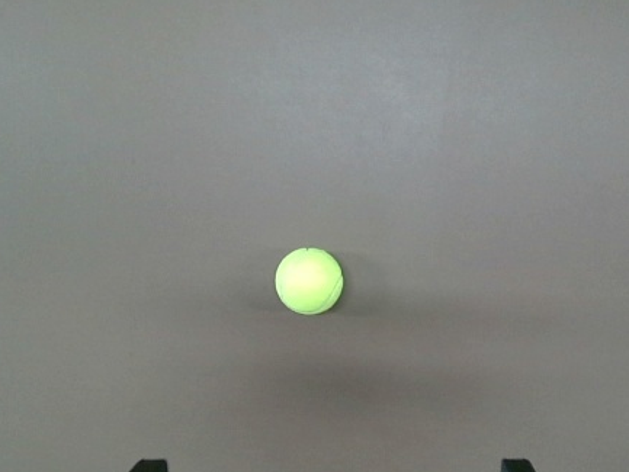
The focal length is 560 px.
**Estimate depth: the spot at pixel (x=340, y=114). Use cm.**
about 56.4 cm

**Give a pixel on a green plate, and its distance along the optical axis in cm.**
I can't find the green plate in this picture.

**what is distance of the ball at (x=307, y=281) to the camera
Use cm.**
about 53.5 cm

